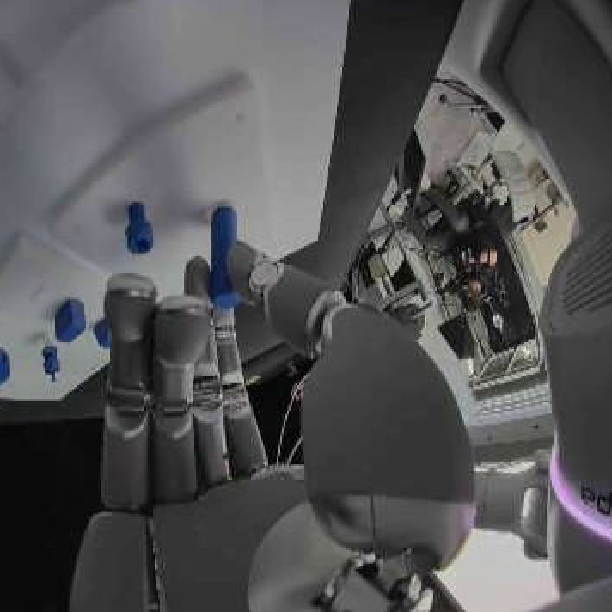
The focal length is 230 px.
Prompt: Determine whether the surface at 318,222 is positioned farther from the camera than the surface at 93,155. True or false?
Response: True

Prompt: does the surface at 121,196 sit further than 40 mm away from the lens
True or false?
Response: True

Prompt: Can you tell me whether the surface at 332,102 or the surface at 444,231 is closer to the camera?
Response: surface at 332,102

Prompt: Which of the surface at 272,88 and the surface at 133,133 is at the front, depth-wise?
Response: surface at 133,133

